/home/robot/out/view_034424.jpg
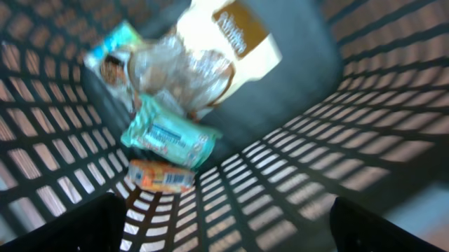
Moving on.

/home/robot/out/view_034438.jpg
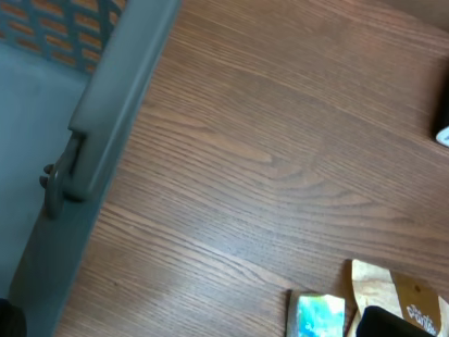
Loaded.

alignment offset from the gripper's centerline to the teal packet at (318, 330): right: 13 cm and down: 20 cm
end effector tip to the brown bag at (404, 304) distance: 35 cm
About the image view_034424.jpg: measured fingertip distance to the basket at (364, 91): 27 cm
